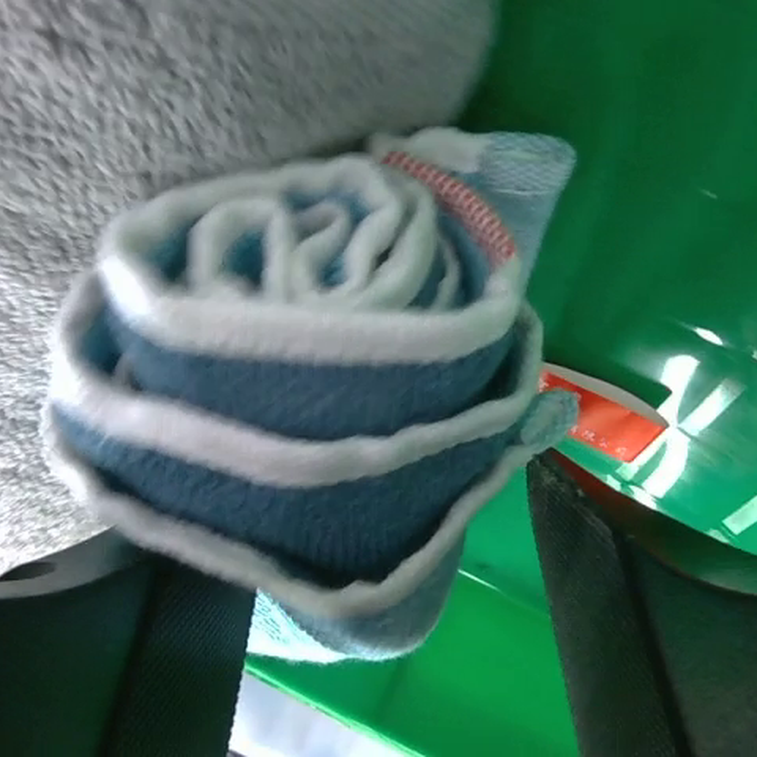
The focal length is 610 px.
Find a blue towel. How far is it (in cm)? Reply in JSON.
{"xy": [298, 346], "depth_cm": 7.2}
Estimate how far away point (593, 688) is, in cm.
10.1
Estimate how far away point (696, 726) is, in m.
0.069
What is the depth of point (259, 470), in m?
0.074
